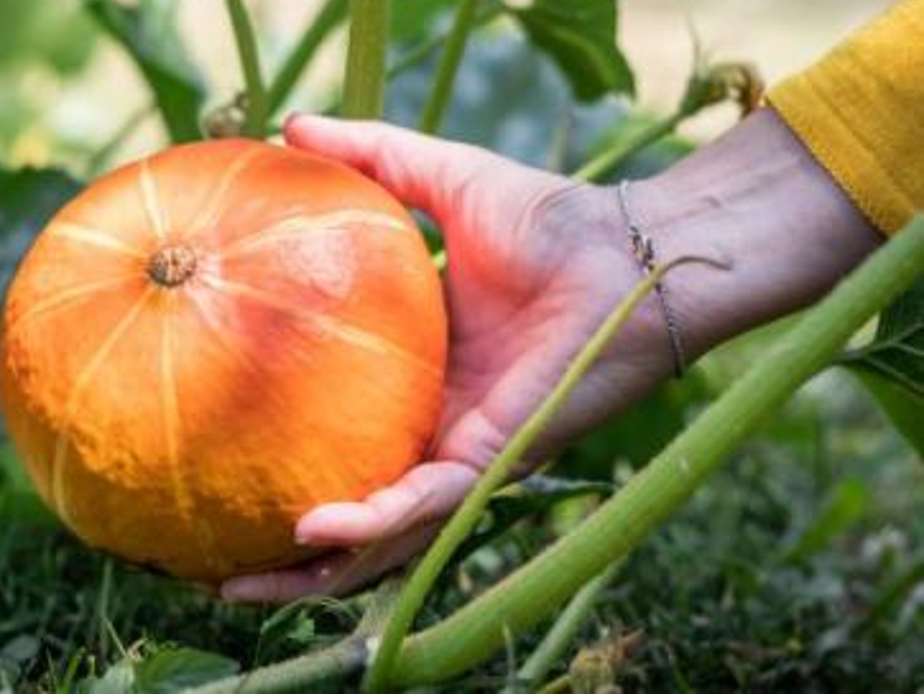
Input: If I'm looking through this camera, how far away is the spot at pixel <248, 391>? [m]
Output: Approximately 1.027 m
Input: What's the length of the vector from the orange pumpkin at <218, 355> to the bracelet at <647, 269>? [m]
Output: Approximately 0.152 m
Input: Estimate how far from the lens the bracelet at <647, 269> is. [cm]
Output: Approximately 106.8 cm
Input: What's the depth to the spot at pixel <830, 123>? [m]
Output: Approximately 1.075 m
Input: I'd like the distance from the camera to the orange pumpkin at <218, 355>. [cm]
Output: Approximately 102.5 cm
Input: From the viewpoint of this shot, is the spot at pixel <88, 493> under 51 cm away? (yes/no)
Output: No
